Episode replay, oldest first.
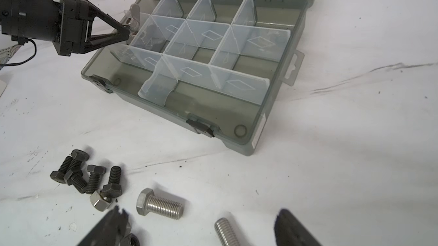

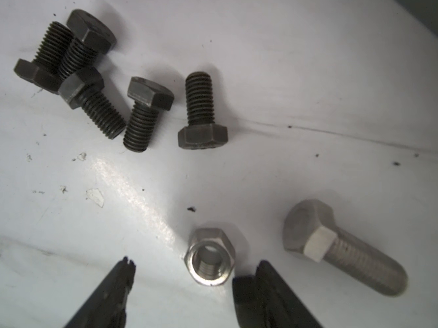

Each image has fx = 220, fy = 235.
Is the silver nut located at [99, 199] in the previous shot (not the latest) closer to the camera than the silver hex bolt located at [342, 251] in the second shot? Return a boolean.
False
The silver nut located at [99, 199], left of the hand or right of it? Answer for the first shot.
Left
